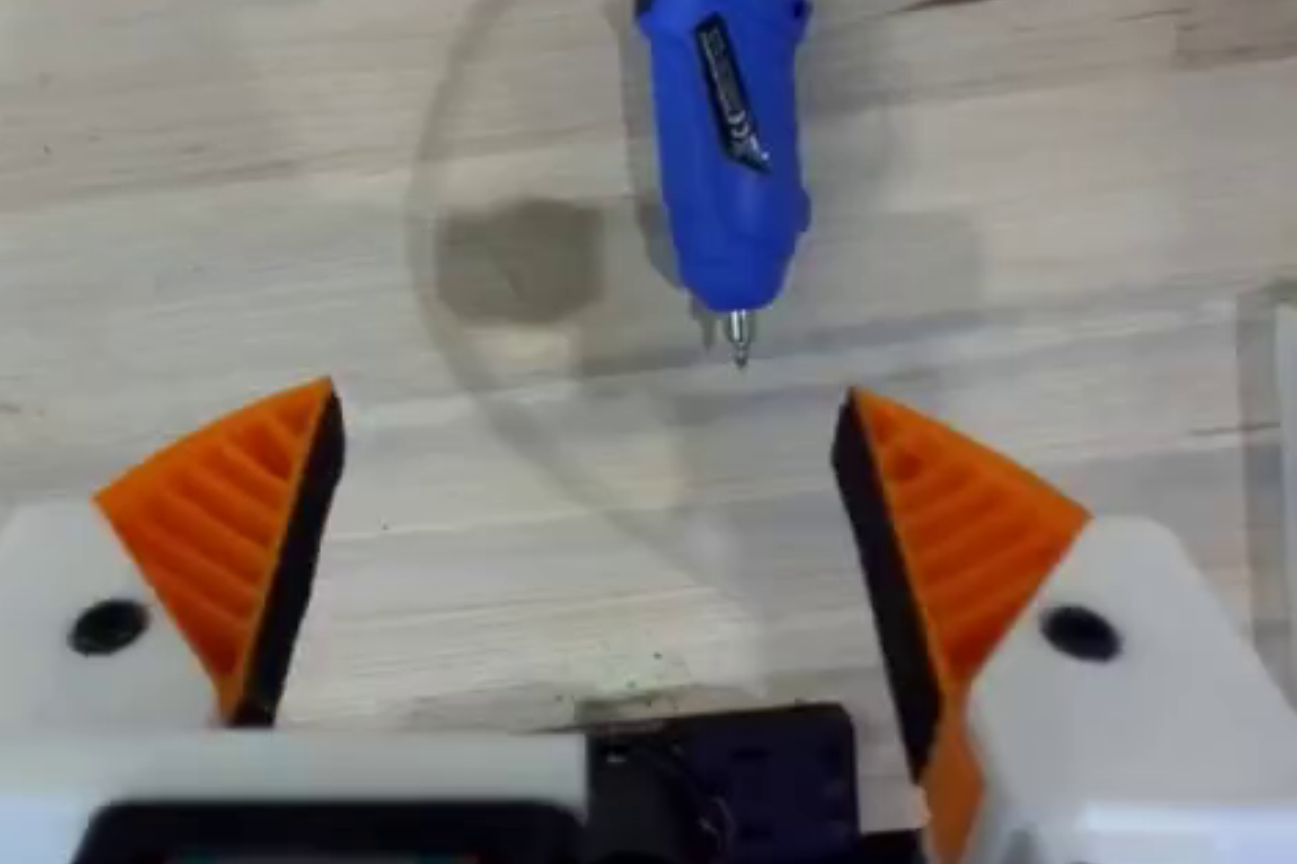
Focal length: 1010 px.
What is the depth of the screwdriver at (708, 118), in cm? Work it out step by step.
Physical size: about 4.5 cm
Edges: (657, 126), (797, 107)
Apparent size = sqrt((797 - 657)^2 + (126 - 107)^2) = 141 px
Depth = focal length * physical size / apparent size = 1010 * 4.5 / 141 = 32.2 cm
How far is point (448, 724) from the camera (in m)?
0.434
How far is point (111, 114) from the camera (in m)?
0.360
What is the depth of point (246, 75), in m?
0.356
